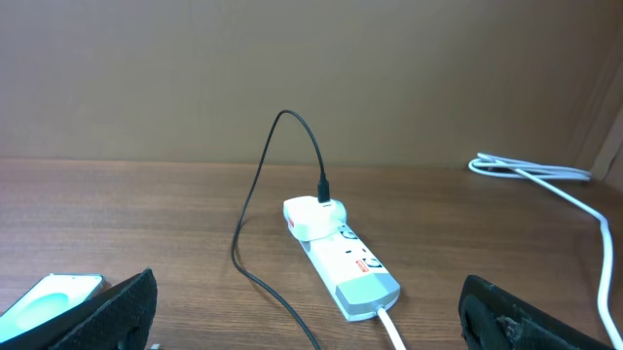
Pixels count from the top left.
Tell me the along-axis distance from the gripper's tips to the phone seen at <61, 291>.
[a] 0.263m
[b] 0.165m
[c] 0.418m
b

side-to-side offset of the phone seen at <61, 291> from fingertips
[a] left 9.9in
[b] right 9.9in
a

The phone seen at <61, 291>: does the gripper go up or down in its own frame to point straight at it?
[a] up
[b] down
b

